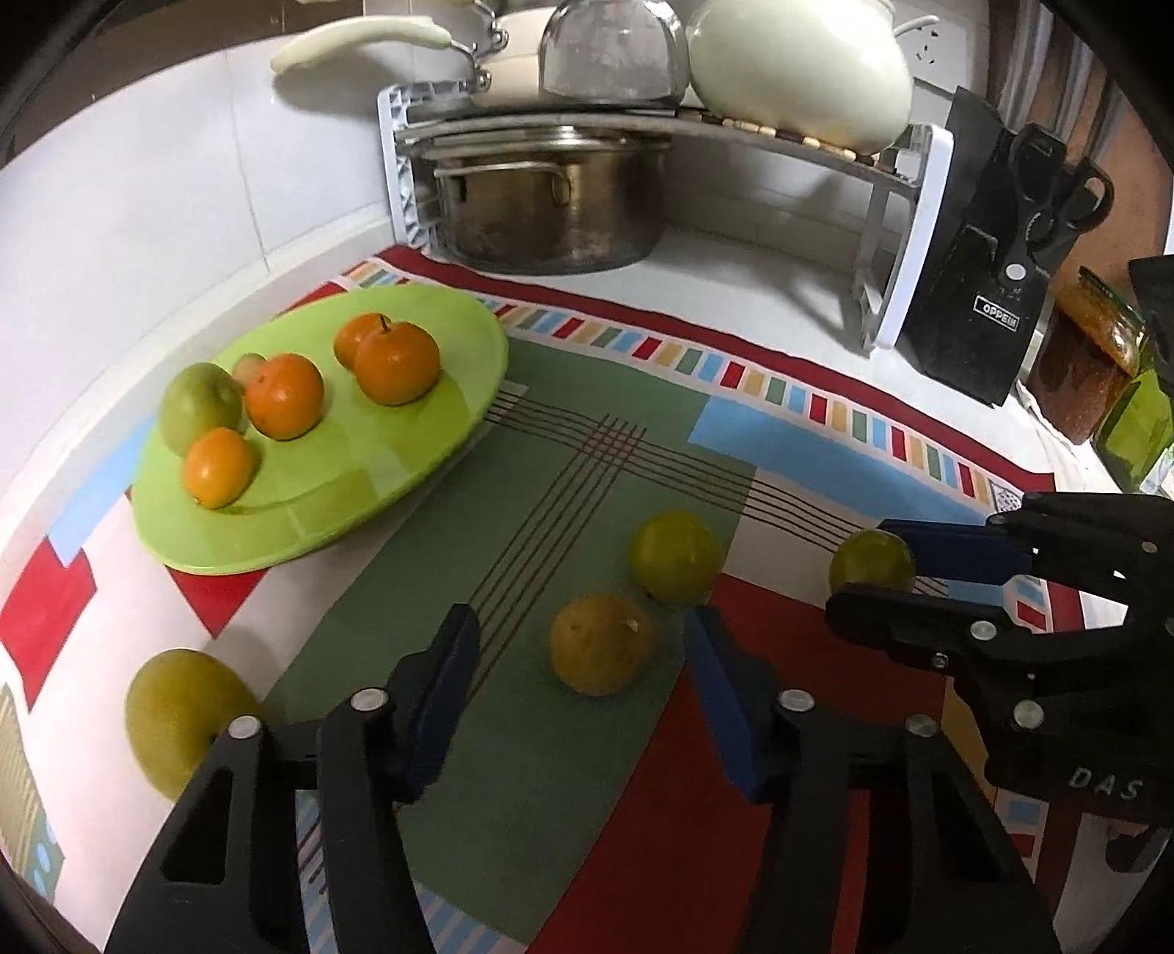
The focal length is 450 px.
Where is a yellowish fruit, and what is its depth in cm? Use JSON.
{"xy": [599, 643], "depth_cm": 10.9}
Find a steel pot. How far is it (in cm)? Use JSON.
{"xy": [546, 197], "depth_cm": 25.8}
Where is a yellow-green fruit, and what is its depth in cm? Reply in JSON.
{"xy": [676, 555], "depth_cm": 12.8}
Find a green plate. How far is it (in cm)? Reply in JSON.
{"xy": [410, 468], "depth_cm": 15.5}
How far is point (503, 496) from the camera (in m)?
0.169
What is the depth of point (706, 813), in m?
0.097
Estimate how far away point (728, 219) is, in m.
0.390
